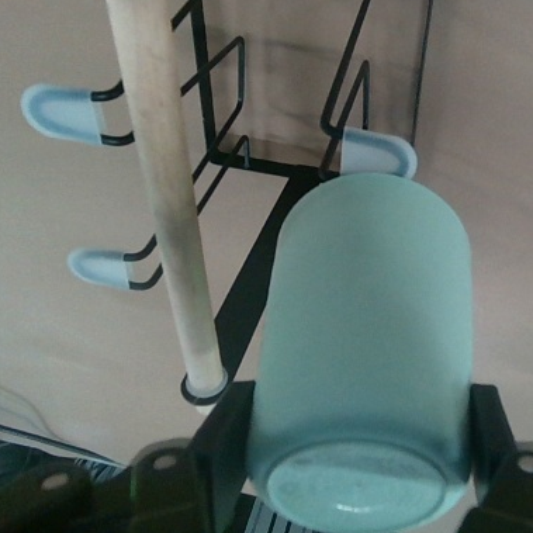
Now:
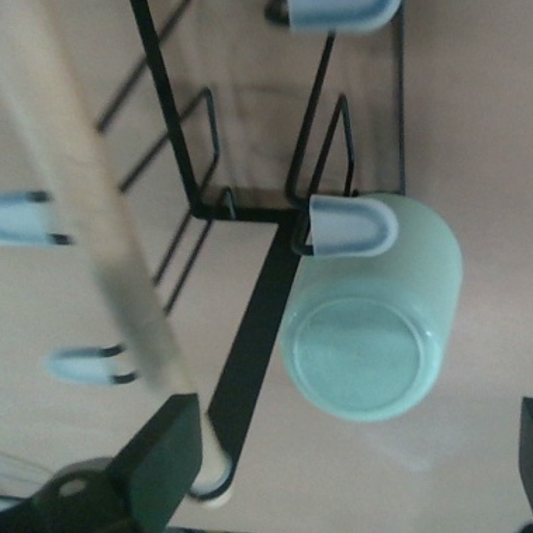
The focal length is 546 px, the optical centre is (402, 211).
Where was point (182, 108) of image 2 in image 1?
[213, 55]
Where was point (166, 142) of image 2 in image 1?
[196, 84]
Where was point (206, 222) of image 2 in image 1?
[220, 168]
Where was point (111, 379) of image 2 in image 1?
[129, 284]
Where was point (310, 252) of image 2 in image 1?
[335, 175]
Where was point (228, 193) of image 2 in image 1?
[245, 142]
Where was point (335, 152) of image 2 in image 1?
[352, 115]
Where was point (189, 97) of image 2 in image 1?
[221, 45]
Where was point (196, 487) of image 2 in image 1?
[196, 390]
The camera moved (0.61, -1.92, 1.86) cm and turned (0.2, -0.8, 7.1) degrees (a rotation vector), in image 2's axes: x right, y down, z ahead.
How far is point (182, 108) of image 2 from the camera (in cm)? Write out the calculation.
In image 1: (213, 55)
Lens distortion: small
Without the rotation = (213, 55) rotated by (-0.2, 0.8, -7.1) degrees = (204, 82)
Shift in y = 82 - 108 = -26 px
Pixels from centre = 82 - 211 = -129 px
Depth = (focal length * move down - pixels from centre * move ahead) / shift = (546 * (-1.92) - (-129) * 1.86) / (-26) = (-1048.32 - (-239.94)) / (-26) = -808.38 / (-26) = 31.1 cm
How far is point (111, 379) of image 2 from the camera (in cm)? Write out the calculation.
In image 1: (129, 284)
Lens distortion: small
Without the rotation = (129, 284) rotated by (-0.2, 0.8, -7.1) degrees = (149, 318)
Shift in y = 318 - 379 = -61 px
Pixels from centre = 318 - 211 = 107 px
Depth = (focal length * move down - pixels from centre * move ahead) / shift = (546 * (-1.92) - 107 * 1.86) / (-61) = (-1048.32 - 199.02) / (-61) = -1247.34 / (-61) = 20.4 cm
